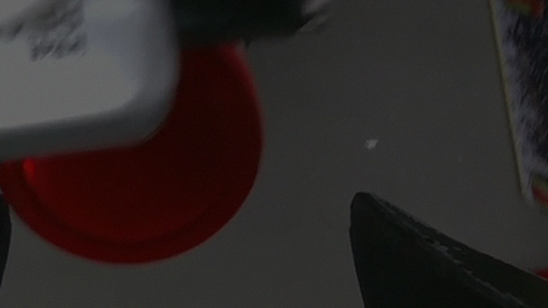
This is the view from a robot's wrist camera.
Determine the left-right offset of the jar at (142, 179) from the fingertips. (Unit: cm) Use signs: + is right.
-0.8

